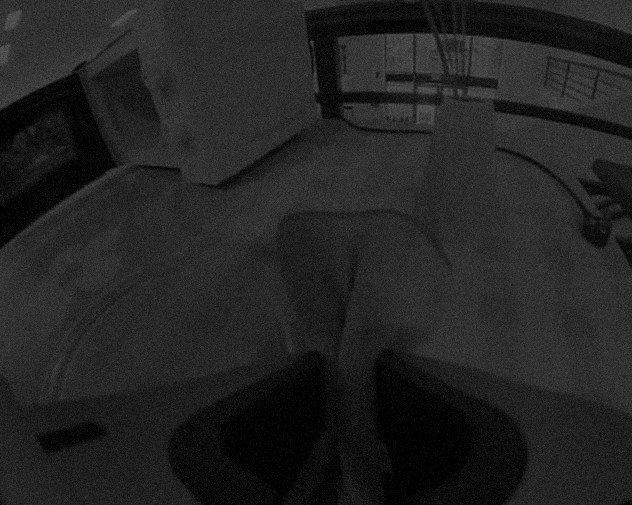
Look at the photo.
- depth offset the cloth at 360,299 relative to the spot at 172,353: -2.8 inches.
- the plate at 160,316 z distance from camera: 8.1 inches.
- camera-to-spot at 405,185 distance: 11.7 inches.
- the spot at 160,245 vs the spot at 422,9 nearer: The spot at 160,245.
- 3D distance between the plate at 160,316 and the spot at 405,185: 11.6 inches.
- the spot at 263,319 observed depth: 7.5 inches.
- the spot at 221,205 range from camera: 12.9 inches.
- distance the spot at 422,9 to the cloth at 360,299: 25.3 inches.
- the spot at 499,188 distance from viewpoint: 10.4 inches.
